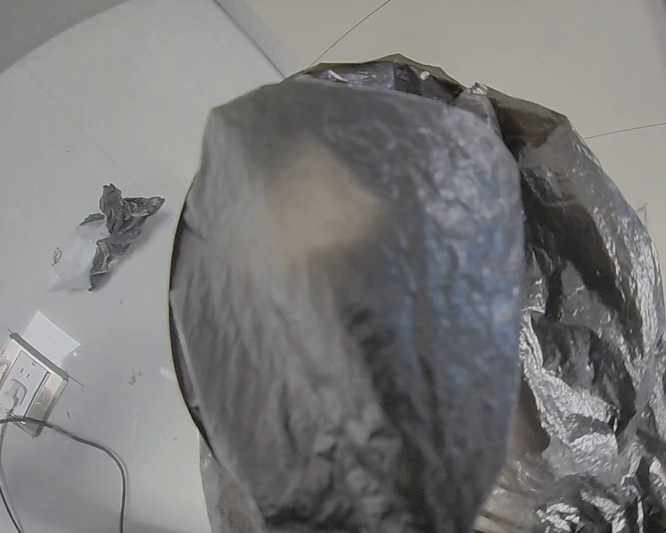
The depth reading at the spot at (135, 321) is 45.2 cm.
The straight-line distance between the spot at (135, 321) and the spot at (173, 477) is 28.1 cm.
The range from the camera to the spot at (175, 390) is 46.7 cm.
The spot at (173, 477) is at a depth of 41.7 cm.
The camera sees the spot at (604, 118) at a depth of 36.5 cm.
